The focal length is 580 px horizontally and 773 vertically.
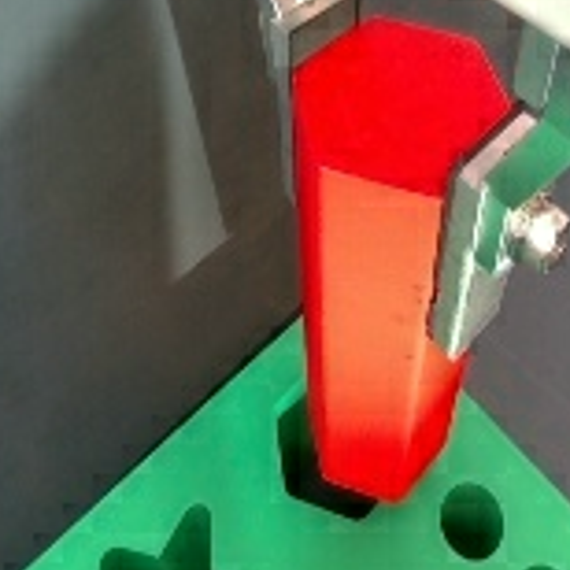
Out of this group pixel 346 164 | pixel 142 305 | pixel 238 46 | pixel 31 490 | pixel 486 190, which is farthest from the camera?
pixel 238 46

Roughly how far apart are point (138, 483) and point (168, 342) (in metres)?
0.070

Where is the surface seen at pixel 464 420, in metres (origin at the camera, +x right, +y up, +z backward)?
(0.068, -0.038, -0.211)

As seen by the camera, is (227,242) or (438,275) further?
(227,242)

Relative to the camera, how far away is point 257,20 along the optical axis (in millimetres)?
297

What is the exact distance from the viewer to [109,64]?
0.267m

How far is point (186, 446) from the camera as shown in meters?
0.218

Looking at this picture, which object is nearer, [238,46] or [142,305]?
[142,305]

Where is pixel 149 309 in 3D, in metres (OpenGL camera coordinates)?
(-0.060, -0.009, -0.270)

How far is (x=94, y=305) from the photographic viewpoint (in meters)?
0.260

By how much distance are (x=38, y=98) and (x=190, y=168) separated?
0.065 metres

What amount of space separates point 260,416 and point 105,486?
8.3 cm

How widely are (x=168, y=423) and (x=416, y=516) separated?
12.6 centimetres

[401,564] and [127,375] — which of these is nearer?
[401,564]

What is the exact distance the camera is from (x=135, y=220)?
0.269 m

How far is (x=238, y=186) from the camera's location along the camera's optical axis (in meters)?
0.290

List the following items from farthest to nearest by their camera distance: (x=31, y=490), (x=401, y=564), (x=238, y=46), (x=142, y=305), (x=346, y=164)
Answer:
(x=238, y=46) > (x=142, y=305) > (x=31, y=490) > (x=401, y=564) > (x=346, y=164)

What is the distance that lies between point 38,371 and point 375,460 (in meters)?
0.151

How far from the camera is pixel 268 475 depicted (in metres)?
0.208

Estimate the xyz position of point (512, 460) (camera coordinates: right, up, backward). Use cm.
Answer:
(8.3, -4.8, -20.0)

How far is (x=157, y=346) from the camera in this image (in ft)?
0.887

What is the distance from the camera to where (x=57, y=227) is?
0.255m

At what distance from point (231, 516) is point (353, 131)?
118 millimetres
